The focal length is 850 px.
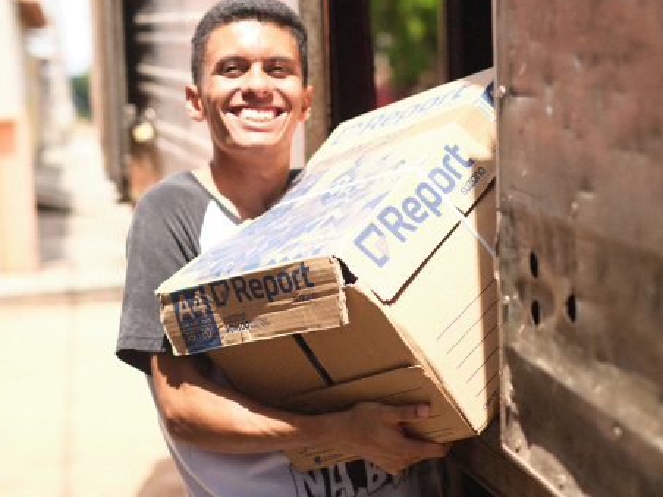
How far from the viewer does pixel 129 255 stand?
5.19 feet

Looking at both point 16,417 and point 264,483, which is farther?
point 16,417

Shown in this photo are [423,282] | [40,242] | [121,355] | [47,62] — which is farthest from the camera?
[47,62]

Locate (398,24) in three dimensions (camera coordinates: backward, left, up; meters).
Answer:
(-16.97, -1.34, 4.50)

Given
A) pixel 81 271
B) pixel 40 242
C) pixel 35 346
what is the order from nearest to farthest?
pixel 35 346 → pixel 81 271 → pixel 40 242

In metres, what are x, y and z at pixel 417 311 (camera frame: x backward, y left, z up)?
(-1.24, -0.13, -0.09)

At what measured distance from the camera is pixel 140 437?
162 inches

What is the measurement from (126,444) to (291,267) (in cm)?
312

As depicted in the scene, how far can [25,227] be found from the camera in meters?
6.83

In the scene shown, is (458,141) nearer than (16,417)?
Yes

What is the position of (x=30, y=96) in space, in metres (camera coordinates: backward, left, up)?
(-22.13, 7.80, 3.95)

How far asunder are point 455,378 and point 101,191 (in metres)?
13.0

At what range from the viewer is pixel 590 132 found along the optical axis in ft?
3.25

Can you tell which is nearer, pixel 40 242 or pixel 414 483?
pixel 414 483

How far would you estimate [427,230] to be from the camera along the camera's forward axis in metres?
1.28

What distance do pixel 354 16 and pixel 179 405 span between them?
1697mm

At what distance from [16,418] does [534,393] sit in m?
3.71

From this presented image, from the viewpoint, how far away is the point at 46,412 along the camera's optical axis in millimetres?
4391

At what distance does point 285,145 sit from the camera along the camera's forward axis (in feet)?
5.70

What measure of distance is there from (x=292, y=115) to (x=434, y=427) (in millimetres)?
711

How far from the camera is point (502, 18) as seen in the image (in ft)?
3.93

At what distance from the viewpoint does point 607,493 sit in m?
0.99

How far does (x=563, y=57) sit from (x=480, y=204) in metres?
0.35
